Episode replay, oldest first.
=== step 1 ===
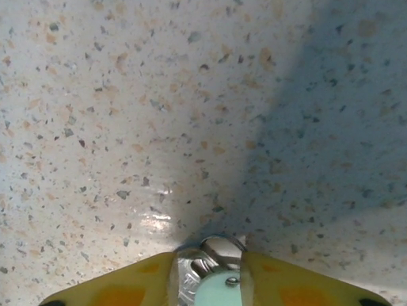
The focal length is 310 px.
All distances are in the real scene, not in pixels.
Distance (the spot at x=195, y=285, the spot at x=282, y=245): 0.033 m
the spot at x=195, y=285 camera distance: 0.105 m
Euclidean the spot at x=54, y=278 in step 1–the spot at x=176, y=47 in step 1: 0.101 m
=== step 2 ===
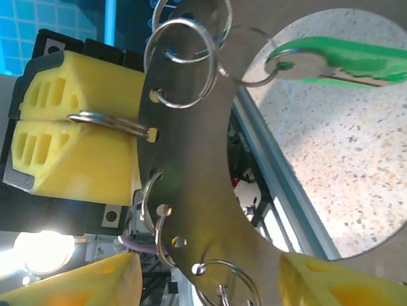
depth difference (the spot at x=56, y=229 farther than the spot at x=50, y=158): 0.054 m
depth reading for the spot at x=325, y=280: 0.071 m
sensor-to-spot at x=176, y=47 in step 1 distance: 0.084 m
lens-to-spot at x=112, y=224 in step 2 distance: 0.171 m
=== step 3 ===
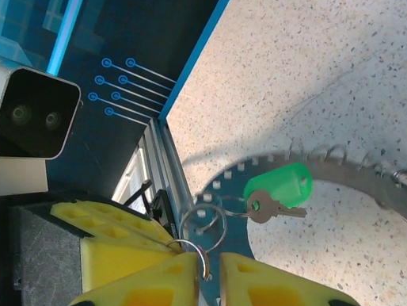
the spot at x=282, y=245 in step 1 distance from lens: 0.095 m
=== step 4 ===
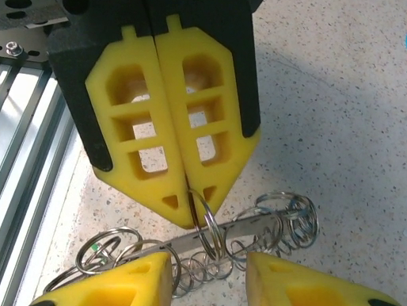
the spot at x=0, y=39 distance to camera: 0.296 m
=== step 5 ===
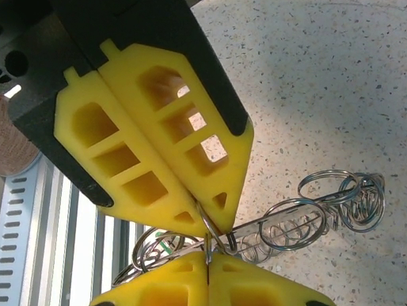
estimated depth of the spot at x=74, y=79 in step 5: 0.074 m
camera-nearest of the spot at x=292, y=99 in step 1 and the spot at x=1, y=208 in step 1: the spot at x=292, y=99 in step 1
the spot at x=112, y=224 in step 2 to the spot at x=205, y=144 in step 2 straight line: 0.103 m
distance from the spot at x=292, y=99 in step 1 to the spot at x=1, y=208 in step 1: 0.112 m
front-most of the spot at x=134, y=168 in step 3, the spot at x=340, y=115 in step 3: the spot at x=340, y=115 in step 3
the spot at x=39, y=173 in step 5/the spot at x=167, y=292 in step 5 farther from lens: the spot at x=39, y=173 in step 5
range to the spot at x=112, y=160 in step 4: 0.090 m
